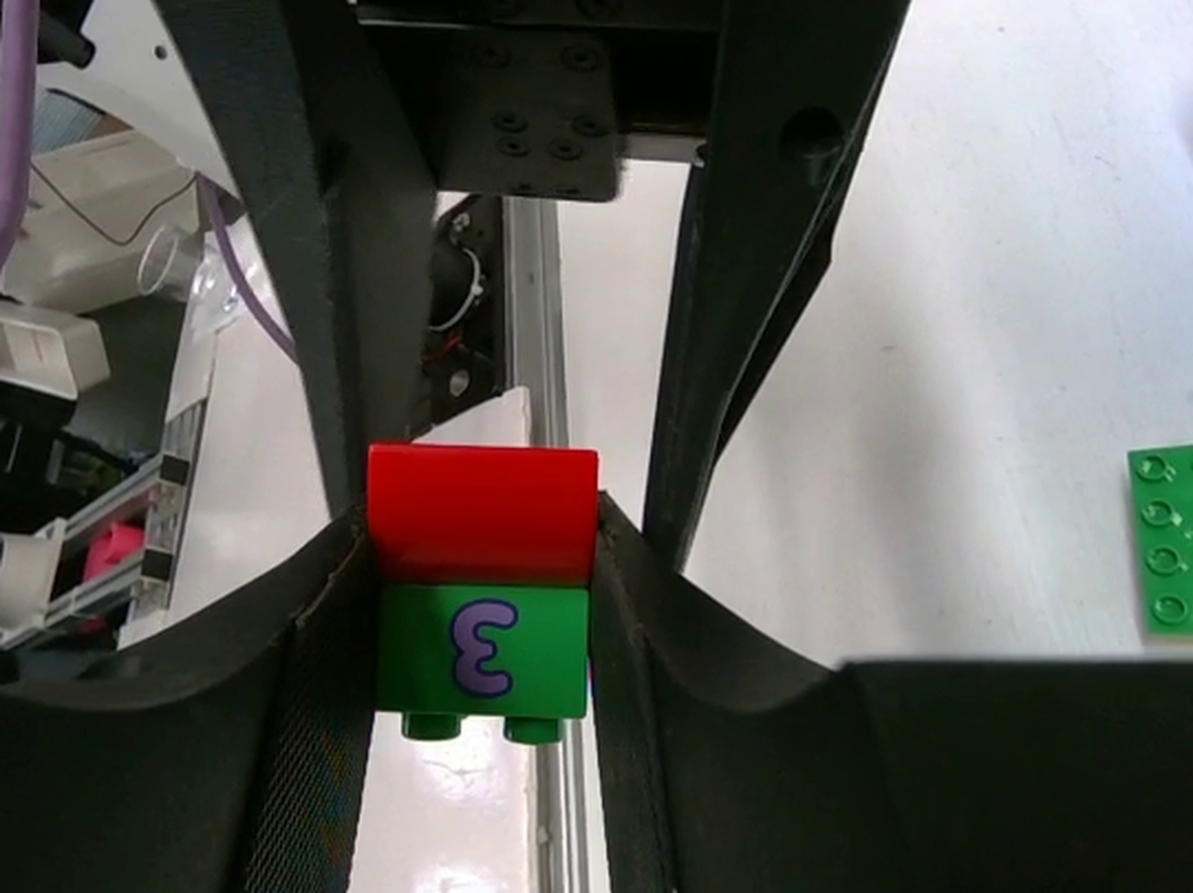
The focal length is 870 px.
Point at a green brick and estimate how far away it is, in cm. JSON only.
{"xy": [1180, 486], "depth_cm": 28.6}
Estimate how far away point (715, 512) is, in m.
0.449
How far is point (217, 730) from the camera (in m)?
0.063
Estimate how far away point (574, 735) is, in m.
0.465
